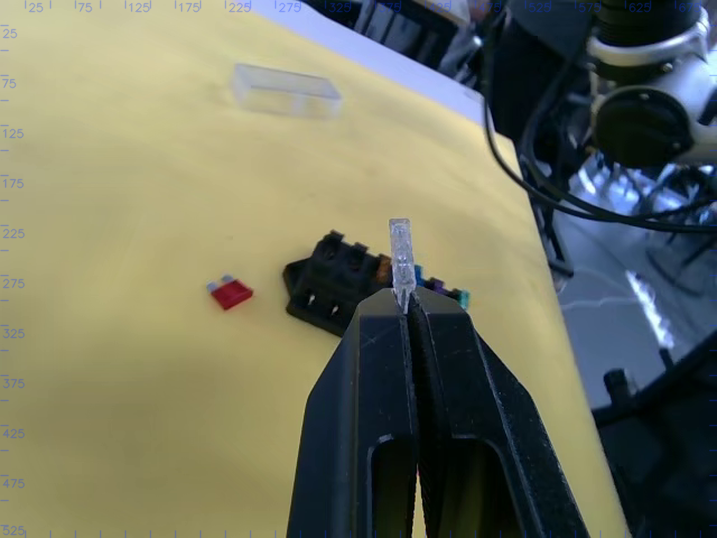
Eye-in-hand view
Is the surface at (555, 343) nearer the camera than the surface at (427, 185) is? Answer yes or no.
yes
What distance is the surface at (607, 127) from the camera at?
309 millimetres
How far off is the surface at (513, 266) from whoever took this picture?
362 millimetres
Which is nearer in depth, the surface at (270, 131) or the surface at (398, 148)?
the surface at (270, 131)
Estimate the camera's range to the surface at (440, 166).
444 millimetres
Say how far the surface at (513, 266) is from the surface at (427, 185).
106 millimetres
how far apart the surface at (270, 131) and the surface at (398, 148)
132 millimetres
